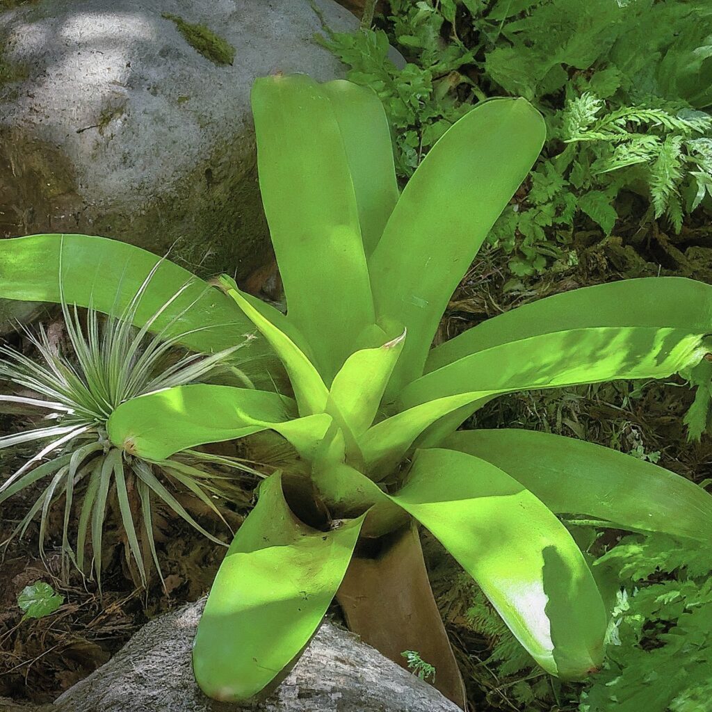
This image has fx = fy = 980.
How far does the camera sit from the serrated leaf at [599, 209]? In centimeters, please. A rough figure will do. 117 centimeters
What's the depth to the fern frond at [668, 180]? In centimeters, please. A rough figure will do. 111 centimeters
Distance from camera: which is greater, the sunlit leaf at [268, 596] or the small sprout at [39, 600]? the small sprout
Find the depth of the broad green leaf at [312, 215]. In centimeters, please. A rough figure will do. 97 centimeters
